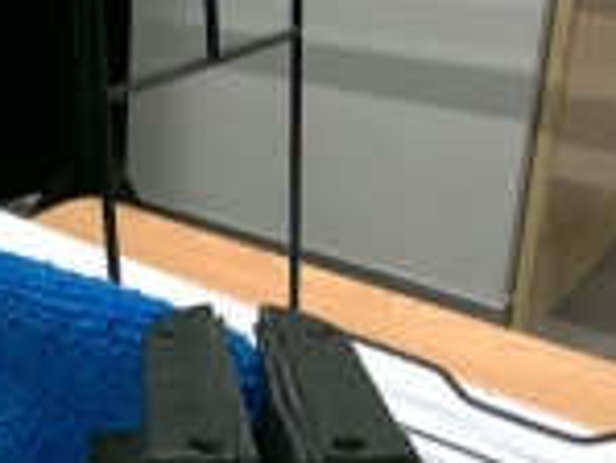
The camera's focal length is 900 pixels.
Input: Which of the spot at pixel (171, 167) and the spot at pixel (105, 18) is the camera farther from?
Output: spot at pixel (171, 167)
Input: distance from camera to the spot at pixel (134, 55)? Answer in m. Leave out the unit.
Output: 1.84
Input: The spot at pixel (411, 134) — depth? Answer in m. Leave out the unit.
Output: 1.62
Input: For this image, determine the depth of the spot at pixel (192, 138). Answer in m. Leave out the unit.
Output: 1.84
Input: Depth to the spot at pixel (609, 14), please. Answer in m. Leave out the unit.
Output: 1.43
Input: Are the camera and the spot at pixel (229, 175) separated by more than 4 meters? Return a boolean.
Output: False
